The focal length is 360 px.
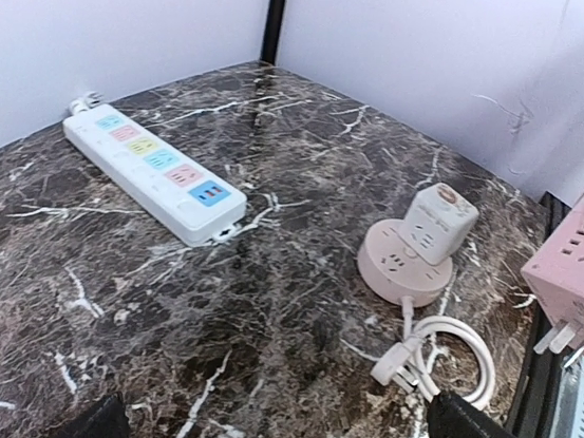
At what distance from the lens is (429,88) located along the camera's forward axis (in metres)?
0.69

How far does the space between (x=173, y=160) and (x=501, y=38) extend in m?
0.62

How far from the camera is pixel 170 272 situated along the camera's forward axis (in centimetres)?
32.4

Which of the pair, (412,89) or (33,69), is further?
(412,89)

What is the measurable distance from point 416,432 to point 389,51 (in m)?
0.71

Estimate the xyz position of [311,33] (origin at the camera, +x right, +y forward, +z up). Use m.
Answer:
(0.049, 0.791, 0.444)

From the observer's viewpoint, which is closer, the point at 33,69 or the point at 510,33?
the point at 33,69

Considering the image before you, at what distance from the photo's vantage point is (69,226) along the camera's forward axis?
1.105ft

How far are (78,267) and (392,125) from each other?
58.0cm

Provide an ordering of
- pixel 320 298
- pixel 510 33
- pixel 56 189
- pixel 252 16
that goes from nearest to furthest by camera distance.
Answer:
pixel 320 298, pixel 56 189, pixel 510 33, pixel 252 16

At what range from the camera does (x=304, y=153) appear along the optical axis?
520mm

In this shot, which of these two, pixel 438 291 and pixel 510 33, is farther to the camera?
pixel 510 33

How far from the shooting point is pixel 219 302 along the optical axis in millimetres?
311

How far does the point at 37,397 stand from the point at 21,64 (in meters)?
0.47

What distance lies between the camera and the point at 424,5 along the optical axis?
1.992ft

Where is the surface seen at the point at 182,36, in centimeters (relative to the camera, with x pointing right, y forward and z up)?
(-21.3, 63.3, 36.3)

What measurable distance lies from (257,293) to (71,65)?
0.48 meters

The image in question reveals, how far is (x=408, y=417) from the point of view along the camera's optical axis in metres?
0.26

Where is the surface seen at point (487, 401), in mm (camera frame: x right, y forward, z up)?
(181, 271, -165)

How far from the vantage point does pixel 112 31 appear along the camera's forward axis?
503 mm

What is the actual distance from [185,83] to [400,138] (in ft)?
1.37

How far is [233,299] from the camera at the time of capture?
31.7 centimetres

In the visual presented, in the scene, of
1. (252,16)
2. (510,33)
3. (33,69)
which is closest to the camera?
(33,69)
